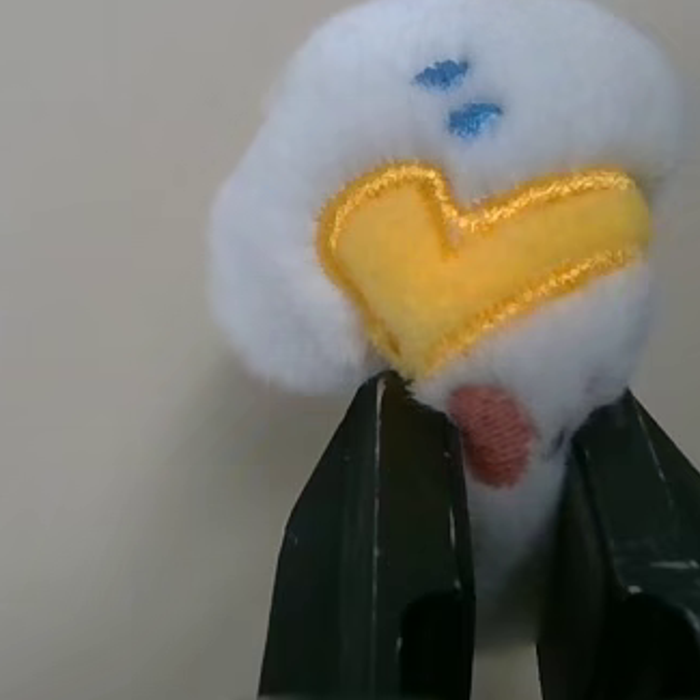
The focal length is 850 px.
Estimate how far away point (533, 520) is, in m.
0.074
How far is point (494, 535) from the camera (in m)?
0.075
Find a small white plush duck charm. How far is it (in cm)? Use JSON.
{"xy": [451, 186], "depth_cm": 7.7}
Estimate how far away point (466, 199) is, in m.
0.076
